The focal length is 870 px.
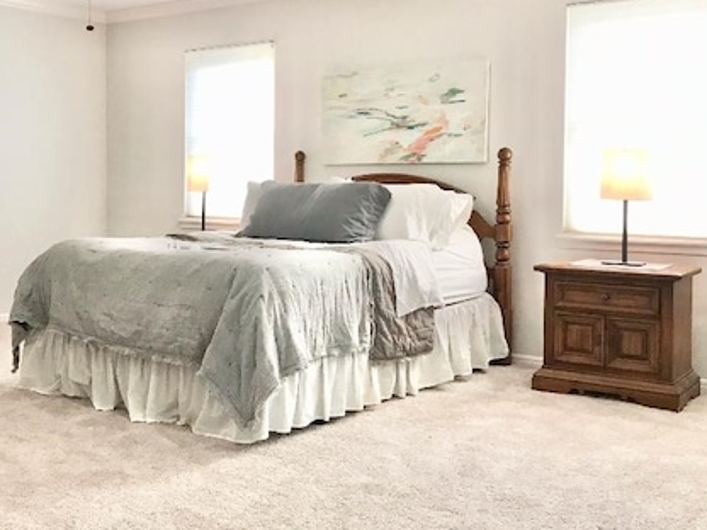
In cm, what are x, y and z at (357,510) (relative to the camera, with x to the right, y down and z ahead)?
(1, 78, 281)

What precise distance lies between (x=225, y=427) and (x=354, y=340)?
728 mm

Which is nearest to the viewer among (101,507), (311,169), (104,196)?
(101,507)

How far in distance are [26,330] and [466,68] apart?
2.95 metres

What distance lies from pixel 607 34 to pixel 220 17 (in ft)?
9.62

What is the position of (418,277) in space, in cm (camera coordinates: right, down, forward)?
(32, 6, 439)

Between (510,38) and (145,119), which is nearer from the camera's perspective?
(510,38)

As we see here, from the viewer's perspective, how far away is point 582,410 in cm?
414

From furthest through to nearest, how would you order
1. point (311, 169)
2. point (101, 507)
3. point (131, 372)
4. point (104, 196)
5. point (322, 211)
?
point (104, 196) → point (311, 169) → point (322, 211) → point (131, 372) → point (101, 507)

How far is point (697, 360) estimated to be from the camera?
4655 millimetres

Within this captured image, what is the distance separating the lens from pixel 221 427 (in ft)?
11.7

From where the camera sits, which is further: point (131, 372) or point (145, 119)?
point (145, 119)

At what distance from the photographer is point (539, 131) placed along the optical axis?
5.09 metres

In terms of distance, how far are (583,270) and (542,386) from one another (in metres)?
0.63

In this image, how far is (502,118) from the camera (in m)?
5.22

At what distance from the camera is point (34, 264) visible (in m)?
4.30

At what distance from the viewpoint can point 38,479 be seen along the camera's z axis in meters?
2.99

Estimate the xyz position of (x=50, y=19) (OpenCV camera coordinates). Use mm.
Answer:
(-2360, -1911, 6583)

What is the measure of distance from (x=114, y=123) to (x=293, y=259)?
13.1 ft

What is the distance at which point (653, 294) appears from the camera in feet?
13.8

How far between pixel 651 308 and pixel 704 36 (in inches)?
57.7

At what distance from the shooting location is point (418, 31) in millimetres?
5487

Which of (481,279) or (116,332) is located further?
(481,279)
